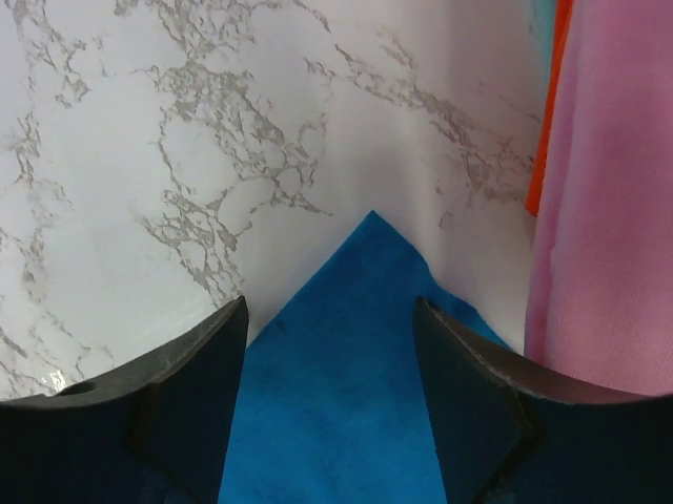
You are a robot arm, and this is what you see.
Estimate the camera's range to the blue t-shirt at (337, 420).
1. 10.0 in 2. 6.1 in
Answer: 2.
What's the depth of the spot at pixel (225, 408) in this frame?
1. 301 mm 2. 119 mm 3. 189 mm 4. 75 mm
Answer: 2.
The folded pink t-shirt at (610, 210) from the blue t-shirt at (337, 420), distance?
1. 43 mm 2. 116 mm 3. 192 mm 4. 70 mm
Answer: 2.
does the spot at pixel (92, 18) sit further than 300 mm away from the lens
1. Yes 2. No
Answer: 2.
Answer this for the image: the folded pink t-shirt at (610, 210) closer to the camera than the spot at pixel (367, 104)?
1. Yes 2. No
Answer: 1.
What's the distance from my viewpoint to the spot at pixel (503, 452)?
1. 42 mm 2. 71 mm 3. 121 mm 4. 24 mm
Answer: 2.
